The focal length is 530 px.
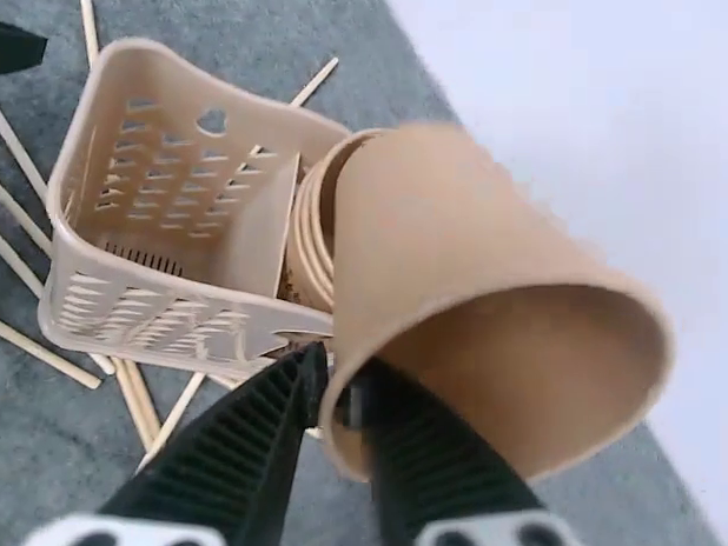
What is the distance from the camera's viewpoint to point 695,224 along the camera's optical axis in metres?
0.39

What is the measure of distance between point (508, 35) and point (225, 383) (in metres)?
0.33

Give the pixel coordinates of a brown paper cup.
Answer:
(491,312)

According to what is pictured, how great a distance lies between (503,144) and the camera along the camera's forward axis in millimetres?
465

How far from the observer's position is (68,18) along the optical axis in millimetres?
340

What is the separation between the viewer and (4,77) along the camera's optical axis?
31.4cm

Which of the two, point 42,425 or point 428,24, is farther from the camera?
point 428,24

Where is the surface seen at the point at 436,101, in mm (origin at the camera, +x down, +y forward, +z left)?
(-151, 470, -64)

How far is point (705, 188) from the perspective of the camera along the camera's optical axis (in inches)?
14.53

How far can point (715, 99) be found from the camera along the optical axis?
1.095 ft

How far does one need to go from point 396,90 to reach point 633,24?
0.18 m

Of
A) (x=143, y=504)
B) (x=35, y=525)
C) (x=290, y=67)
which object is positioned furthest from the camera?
(x=290, y=67)

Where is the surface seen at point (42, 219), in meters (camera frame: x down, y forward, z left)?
(-0.030, 0.303, 0.180)

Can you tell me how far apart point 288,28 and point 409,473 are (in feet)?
1.33

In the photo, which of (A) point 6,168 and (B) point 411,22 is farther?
(B) point 411,22

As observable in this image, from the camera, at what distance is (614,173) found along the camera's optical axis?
0.41 m

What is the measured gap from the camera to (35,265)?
0.959 feet

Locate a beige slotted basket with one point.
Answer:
(151, 218)

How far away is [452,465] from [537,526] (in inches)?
0.78
